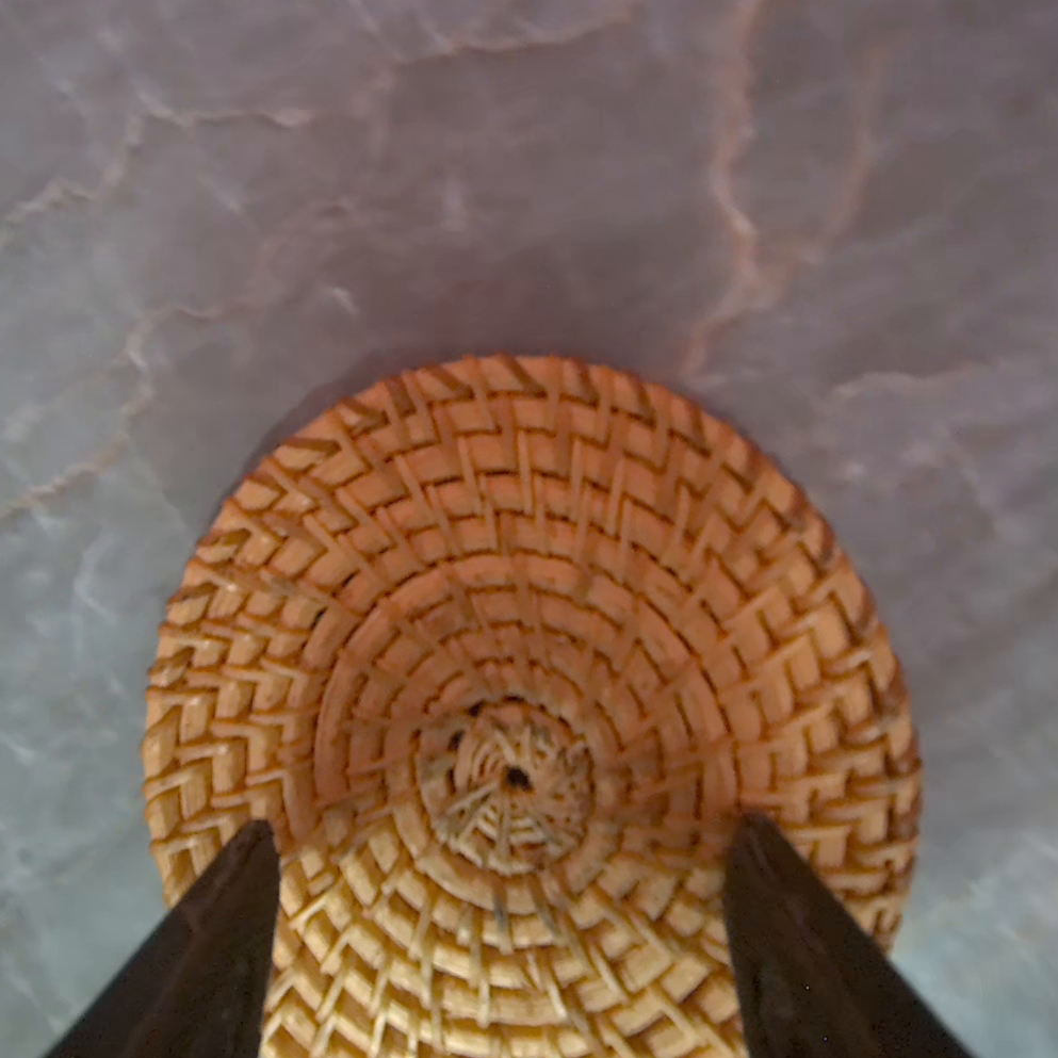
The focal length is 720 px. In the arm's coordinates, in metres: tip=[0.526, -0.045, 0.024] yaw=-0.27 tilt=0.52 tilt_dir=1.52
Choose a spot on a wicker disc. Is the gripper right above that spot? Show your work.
Wicker disc: at (527, 643)
Where the gripper would land: (499, 855)
Offset right in the picture: about 0.005 m
Offset up in the picture: about 0.028 m
Picture right, in the arm's axes = (cos(yaw), sin(yaw)) = (cos(-0.27), sin(-0.27)) = (0.964, -0.267)
Picture up, in the arm's axes = (-sin(yaw), cos(yaw)) = (0.267, 0.964)
Move = offset right * picture right + offset up * picture up = 0.005 * (0.964, -0.267) + 0.028 * (0.267, 0.964) = (0.012, 0.026) m
Target = tip + move = (0.526, -0.045) + (0.012, 0.026) = (0.538, -0.019) m
Length of the move = sqrt(0.012^2 + 0.026^2) = 0.029 m
Lined up (within 0.02 m)? 0.029 >= 0.02, so no
